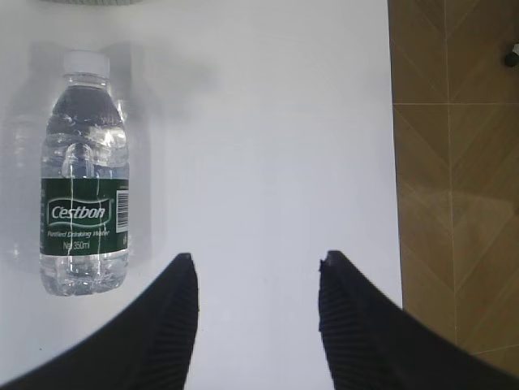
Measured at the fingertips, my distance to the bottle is 21 centimeters.
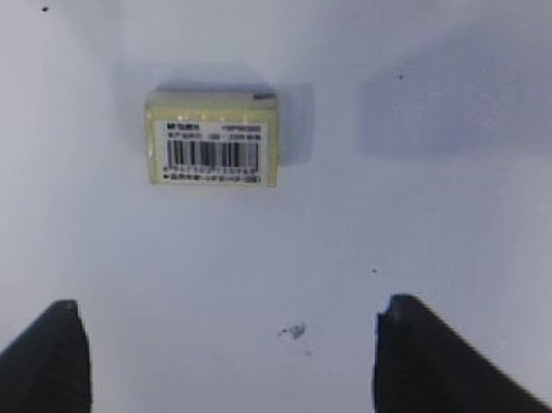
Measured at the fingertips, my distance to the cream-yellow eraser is 6 centimeters.
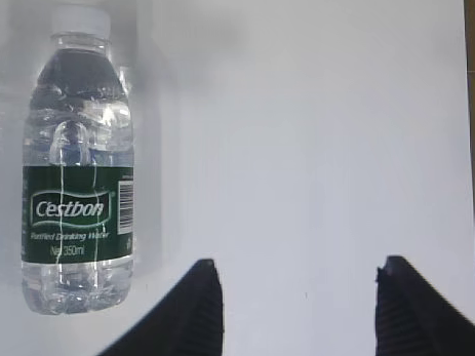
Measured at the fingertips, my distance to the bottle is 21 centimeters.
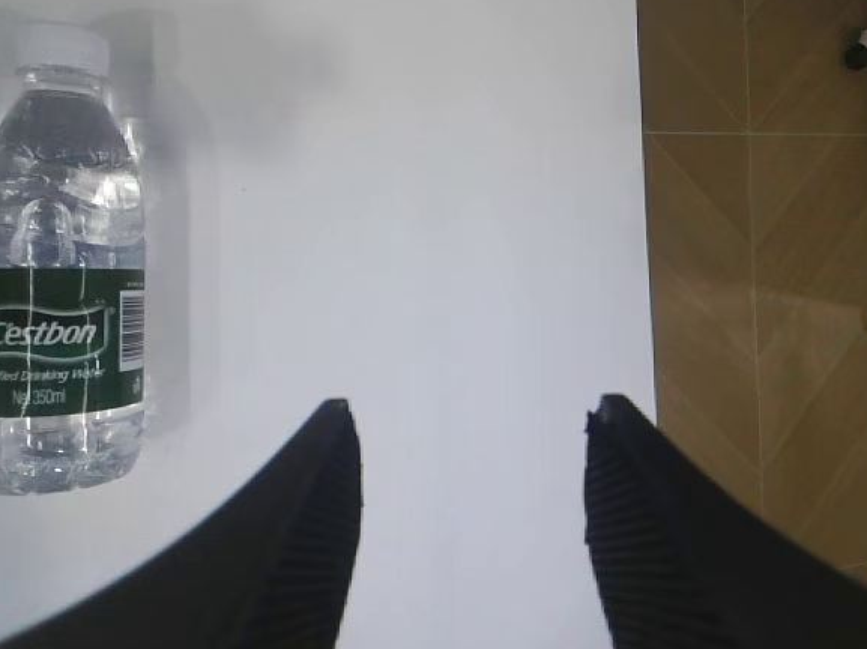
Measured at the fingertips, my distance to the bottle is 22 centimeters.
